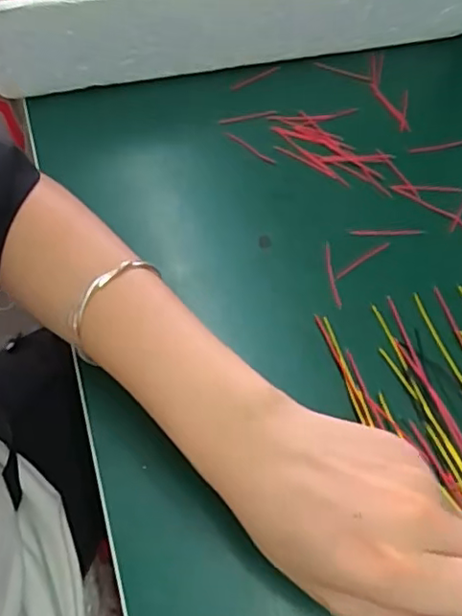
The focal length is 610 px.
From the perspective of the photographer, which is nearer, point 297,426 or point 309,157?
point 297,426

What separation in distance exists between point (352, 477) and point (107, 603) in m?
0.412

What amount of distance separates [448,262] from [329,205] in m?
0.083

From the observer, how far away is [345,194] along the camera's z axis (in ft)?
1.330

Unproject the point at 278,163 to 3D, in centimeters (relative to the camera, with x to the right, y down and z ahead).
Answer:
(3.4, -10.6, 42.6)

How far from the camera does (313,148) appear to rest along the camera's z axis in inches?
16.86

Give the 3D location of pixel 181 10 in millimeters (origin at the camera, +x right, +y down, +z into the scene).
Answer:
(-35, -211, 407)

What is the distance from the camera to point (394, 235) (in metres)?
0.395

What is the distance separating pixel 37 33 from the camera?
396 mm

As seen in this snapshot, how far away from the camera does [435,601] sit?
221mm

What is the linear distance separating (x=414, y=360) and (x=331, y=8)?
26.3 centimetres

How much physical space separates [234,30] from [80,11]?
0.368ft

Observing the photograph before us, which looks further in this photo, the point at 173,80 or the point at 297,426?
the point at 173,80

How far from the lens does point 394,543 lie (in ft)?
0.743

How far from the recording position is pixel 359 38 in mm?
462

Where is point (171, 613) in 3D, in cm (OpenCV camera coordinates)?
(-2.9, 14.4, 30.5)

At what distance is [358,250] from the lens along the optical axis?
1.276 feet

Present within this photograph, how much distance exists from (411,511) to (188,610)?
0.135 m

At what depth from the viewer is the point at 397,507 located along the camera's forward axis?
0.231 metres

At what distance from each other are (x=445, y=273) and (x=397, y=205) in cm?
5.8
